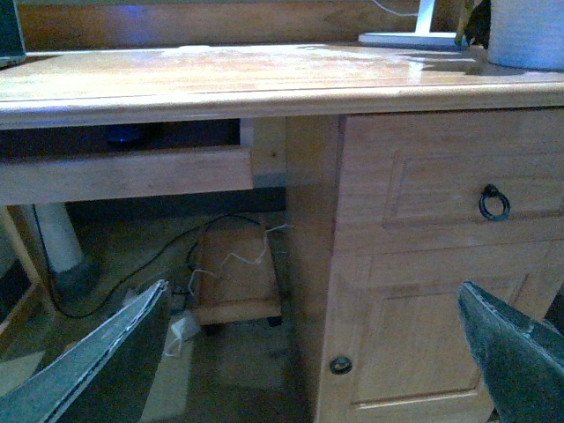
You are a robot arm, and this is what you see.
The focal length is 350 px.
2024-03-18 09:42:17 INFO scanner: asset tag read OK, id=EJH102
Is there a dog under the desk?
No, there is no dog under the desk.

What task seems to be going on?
Approaching a wooden desk, perhaps to open it

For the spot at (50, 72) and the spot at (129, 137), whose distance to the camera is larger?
spot at (50, 72)

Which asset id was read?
The asset id read was EJH102.

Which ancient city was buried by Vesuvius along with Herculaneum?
Pompeii

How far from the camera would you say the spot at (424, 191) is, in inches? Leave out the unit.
17.2

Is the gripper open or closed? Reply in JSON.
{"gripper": "open"}

